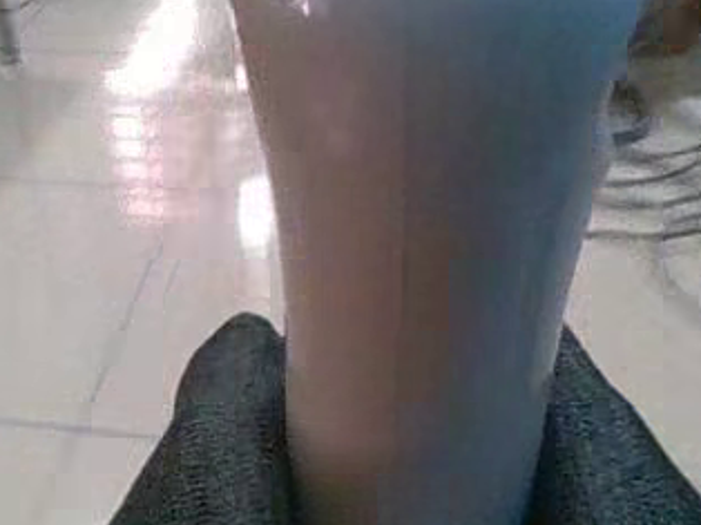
Tell me if the point at <552, 327> is nearer to the camera than 10 centimetres. (Y/N) Answer: Y.
How far would I have to move to get from the point at <293, 497> to the point at <552, 327> in a straight line? Answer: 2.4 centimetres.
What is the distance between the camera and the point at <498, 423>? Answer: 6.2 centimetres.
